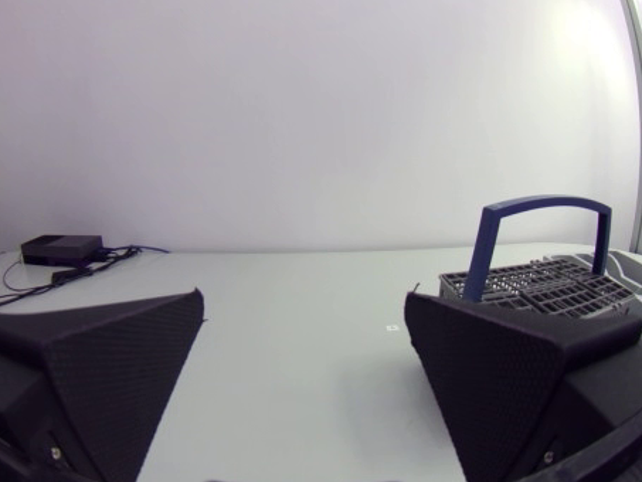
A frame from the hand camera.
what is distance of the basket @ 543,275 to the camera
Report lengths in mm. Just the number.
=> 313
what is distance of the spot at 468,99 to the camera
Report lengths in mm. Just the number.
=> 737
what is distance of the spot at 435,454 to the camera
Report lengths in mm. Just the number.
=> 231
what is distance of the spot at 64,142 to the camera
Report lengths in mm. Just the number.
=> 665
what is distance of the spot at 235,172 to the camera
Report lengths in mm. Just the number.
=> 746
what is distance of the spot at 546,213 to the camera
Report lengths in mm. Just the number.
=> 861
